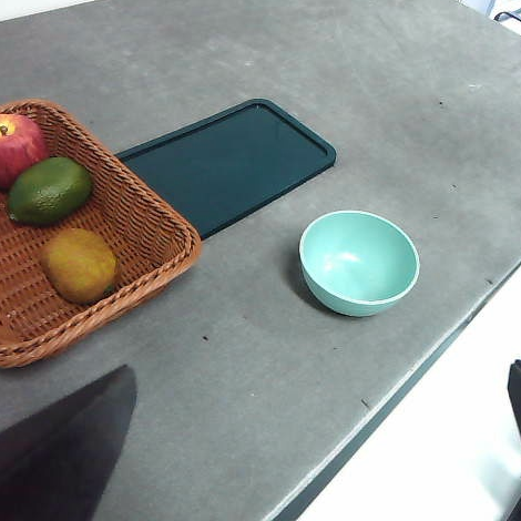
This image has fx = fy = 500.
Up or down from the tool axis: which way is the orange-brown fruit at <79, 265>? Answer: Down
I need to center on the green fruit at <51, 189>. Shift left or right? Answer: Left
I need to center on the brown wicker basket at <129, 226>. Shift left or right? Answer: Left
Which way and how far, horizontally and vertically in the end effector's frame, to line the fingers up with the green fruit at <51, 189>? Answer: Left: 25.9 centimeters, down: 3.7 centimeters
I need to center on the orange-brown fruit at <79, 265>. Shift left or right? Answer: Left
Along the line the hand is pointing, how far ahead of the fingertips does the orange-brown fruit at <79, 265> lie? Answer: 29.5 centimeters
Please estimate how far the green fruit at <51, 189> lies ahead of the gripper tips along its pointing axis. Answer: 36.6 centimeters
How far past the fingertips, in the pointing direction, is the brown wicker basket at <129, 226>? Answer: 37.6 centimeters
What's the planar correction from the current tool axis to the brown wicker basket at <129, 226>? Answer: Left: 19.5 centimeters, down: 7.8 centimeters
